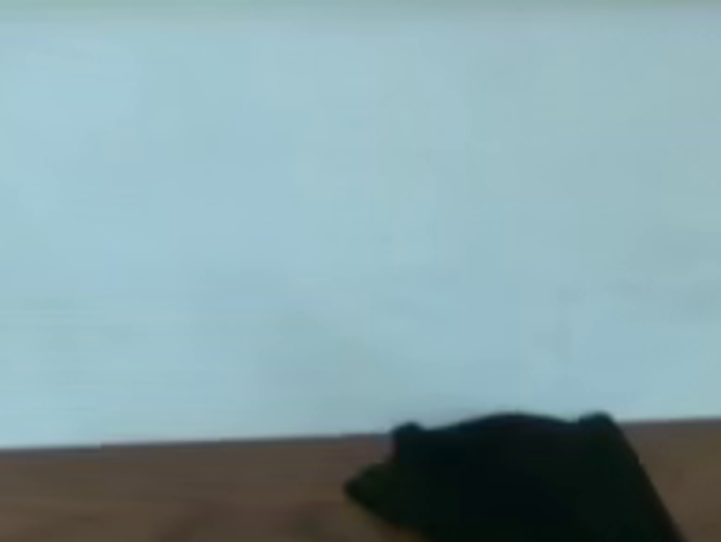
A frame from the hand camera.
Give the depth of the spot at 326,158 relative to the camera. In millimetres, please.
752
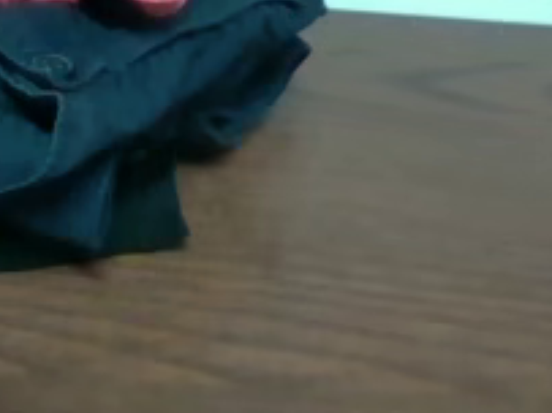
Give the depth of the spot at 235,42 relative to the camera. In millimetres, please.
373
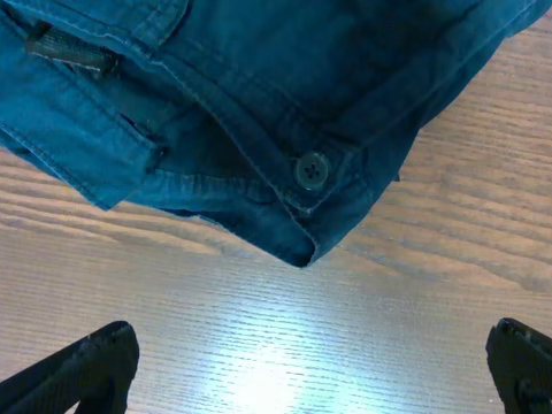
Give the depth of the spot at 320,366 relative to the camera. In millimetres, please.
269
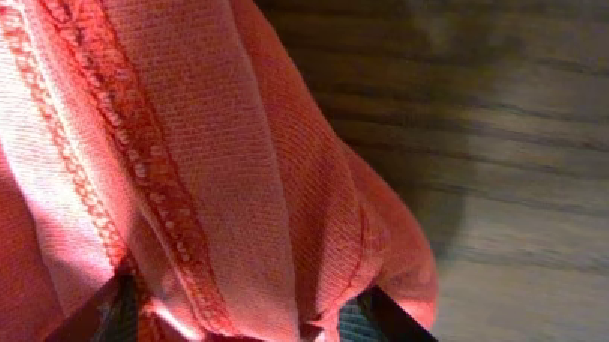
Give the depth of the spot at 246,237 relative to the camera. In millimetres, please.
82
